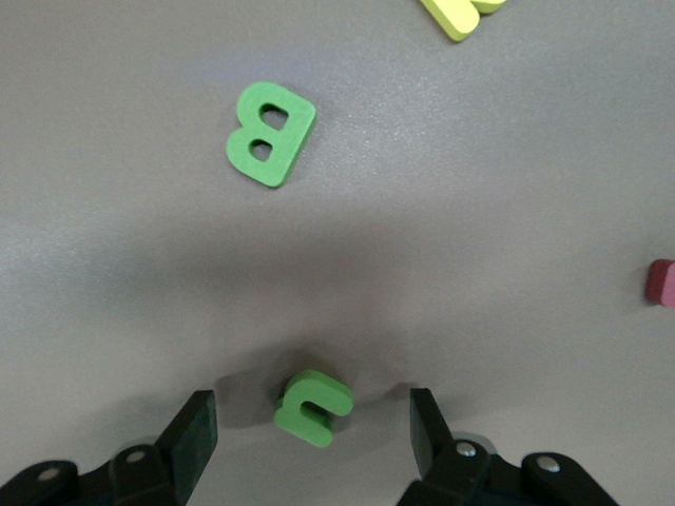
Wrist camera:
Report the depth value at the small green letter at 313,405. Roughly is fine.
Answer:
About 0.16 meters from the camera.
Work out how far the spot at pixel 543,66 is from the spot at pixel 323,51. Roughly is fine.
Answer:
Around 0.08 meters.
